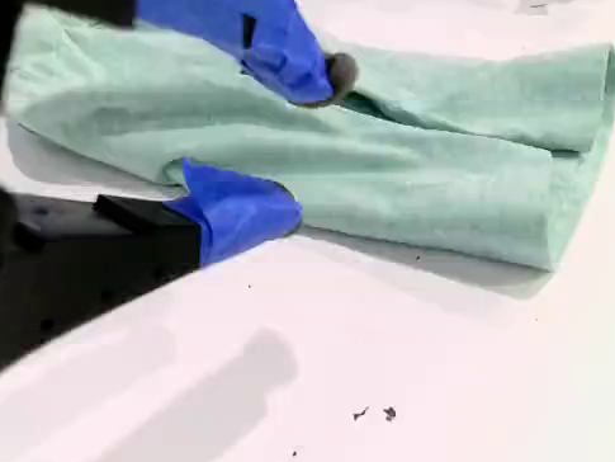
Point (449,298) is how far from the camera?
Maybe 146 millimetres.
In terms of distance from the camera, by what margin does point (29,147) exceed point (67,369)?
by 74 millimetres
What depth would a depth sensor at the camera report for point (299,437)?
It's 121 millimetres away.
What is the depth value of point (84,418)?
I'd say 128 millimetres.
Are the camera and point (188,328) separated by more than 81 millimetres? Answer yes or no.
yes
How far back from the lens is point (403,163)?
Maybe 168 millimetres.
